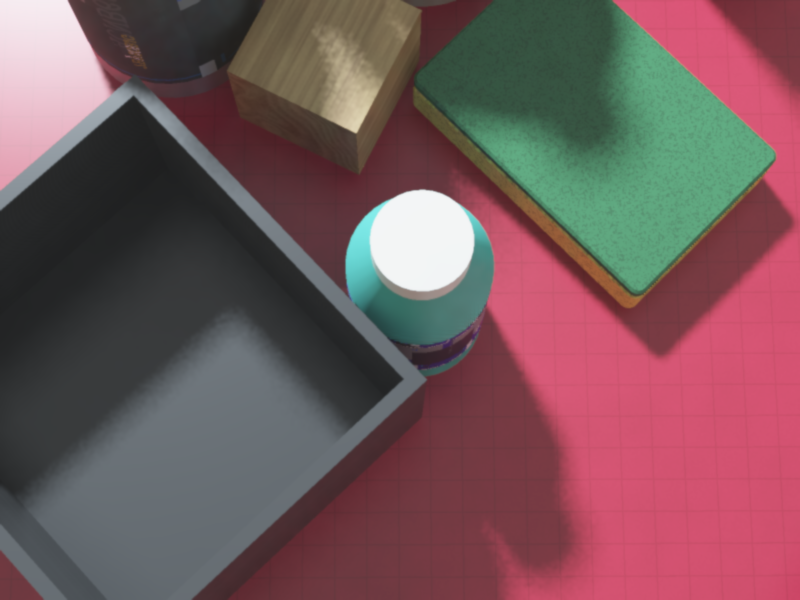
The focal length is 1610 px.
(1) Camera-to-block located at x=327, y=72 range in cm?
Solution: The range from the camera to the block located at x=327, y=72 is 53.7 centimetres.
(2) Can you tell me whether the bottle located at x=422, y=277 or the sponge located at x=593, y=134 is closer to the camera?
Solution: Of the two, the bottle located at x=422, y=277 and the sponge located at x=593, y=134, the one nearest the camera is the bottle.
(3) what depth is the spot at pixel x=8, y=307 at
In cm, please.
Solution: The camera sees the spot at pixel x=8, y=307 at a depth of 56.5 centimetres.
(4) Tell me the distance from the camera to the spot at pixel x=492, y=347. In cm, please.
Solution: From the lens, the spot at pixel x=492, y=347 is about 56.7 centimetres away.
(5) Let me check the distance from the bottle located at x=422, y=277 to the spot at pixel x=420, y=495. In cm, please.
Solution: A string stretched from the bottle located at x=422, y=277 to the spot at pixel x=420, y=495 would measure 11.7 centimetres.
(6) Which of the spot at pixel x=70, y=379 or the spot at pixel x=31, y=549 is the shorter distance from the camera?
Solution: When the spot at pixel x=70, y=379 and the spot at pixel x=31, y=549 are compared by distance to the camera, the closer is the spot at pixel x=31, y=549.
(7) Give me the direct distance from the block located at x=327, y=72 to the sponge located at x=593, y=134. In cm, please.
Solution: Straight-line distance, the block located at x=327, y=72 to the sponge located at x=593, y=134: 9.5 centimetres.
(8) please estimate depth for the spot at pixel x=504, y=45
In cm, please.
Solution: The range from the camera to the spot at pixel x=504, y=45 is 56.3 centimetres.
